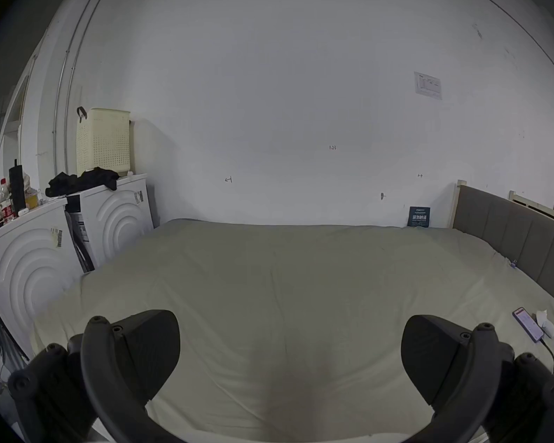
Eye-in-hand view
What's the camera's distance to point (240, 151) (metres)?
1.170 m
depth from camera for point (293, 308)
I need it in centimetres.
52.2 cm
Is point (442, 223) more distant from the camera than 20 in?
yep
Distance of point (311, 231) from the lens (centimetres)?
107.4 cm
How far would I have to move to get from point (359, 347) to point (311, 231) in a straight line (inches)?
29.1 in
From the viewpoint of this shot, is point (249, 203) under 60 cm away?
nope
